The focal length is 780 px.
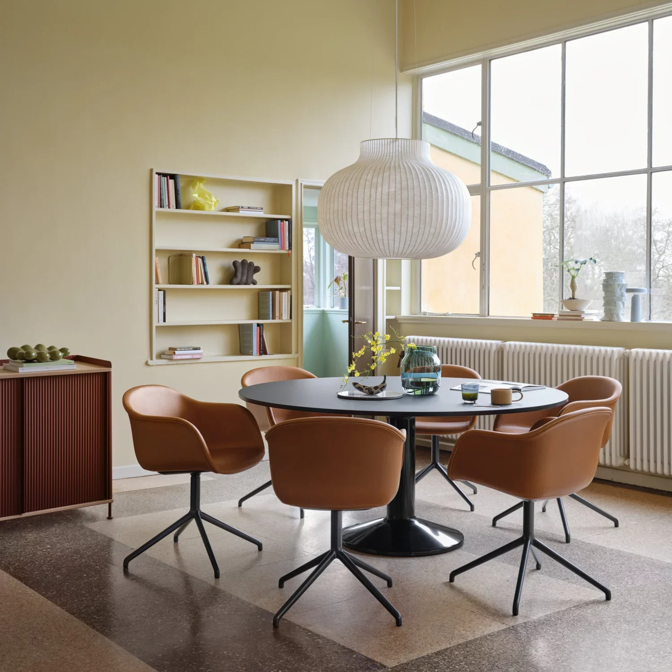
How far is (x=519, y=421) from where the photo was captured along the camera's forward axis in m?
4.78

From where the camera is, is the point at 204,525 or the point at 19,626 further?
the point at 204,525

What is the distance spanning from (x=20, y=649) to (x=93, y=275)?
3.11 meters

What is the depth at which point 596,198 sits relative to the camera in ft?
19.5

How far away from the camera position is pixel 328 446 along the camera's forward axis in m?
3.10

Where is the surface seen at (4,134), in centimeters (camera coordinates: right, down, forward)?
(-218, -133, 511)

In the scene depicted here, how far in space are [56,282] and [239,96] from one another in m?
2.09

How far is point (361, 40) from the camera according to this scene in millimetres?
6883

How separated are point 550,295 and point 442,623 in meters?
3.68

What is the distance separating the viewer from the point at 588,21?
578cm

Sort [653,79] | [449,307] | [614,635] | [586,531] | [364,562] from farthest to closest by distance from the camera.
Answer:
[449,307], [653,79], [586,531], [364,562], [614,635]

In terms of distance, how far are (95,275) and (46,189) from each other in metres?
0.66

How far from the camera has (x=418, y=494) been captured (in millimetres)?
5188

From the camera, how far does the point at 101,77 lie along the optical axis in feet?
18.0

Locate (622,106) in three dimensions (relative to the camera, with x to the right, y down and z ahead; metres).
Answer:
(2.12, -1.70, 5.75)

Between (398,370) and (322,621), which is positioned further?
(398,370)

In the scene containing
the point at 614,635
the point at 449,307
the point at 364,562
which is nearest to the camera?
the point at 614,635

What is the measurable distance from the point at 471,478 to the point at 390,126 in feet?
14.3

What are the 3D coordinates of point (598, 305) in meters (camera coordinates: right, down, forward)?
(1.99, -0.23, 5.89)

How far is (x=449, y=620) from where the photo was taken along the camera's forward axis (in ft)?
10.3

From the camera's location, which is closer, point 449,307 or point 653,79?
point 653,79

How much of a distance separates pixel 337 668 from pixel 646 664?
1.10 m

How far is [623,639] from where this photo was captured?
2959 mm
